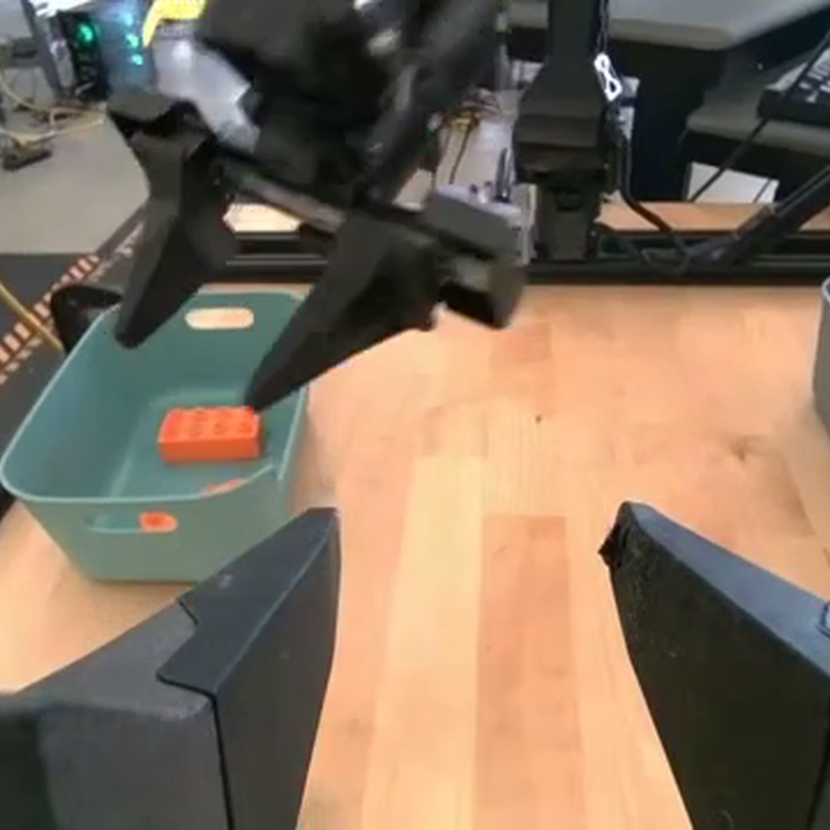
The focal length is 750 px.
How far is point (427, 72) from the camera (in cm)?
28.5
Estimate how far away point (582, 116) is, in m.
0.567
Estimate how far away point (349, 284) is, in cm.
26.4
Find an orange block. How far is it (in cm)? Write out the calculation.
Position in the image: (208, 434)
Opposite edges: (160, 434), (261, 434)
Span in pixels = 261 - 160 = 101 px
Physical span ≈ 6.7 cm
Depth = focal length · physical span / span in pixels = 750 · 6.7 / 101 = 49.8 cm
